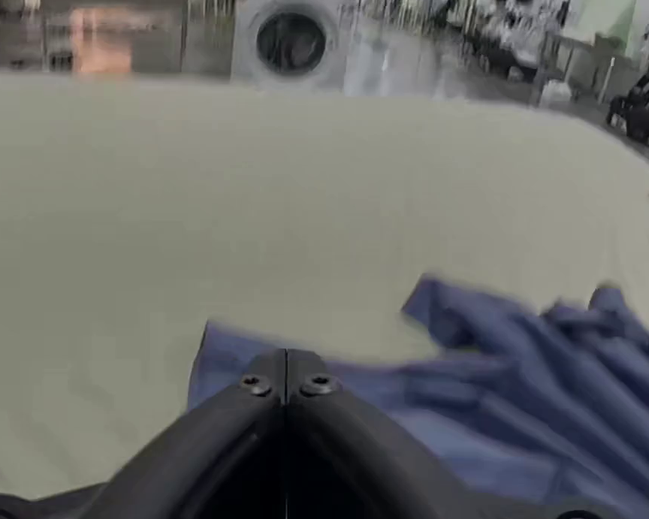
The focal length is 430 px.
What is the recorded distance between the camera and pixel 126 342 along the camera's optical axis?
0.318m

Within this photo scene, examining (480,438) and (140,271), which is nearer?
(480,438)

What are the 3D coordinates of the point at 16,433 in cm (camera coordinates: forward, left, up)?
(23.0, 20.4, -13.3)

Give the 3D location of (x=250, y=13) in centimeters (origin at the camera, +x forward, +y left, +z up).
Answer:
(176.7, 34.4, 116.3)

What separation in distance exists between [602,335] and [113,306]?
1.495ft

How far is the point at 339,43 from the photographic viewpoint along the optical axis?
1.946 metres

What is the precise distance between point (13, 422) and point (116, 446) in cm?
7.8

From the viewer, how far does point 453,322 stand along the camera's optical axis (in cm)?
38.8

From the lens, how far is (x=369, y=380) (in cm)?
32.0

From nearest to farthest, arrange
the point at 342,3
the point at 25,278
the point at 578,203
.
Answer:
the point at 25,278
the point at 578,203
the point at 342,3

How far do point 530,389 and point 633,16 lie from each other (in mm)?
5623

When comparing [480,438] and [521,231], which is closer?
[480,438]

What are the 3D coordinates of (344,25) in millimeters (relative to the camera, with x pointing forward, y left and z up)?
(1889, -117, 1149)

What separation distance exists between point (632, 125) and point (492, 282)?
13.822 feet

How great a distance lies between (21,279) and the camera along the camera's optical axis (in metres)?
0.333

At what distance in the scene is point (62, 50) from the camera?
8.075 feet

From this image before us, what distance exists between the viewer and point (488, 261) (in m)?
0.495

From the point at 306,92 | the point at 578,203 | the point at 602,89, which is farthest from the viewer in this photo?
the point at 602,89

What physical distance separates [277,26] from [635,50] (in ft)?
15.403

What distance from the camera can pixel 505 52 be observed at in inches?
169.67

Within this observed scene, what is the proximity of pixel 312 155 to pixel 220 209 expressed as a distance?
8.54 inches

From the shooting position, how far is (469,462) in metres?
0.273

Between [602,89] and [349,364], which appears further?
[602,89]
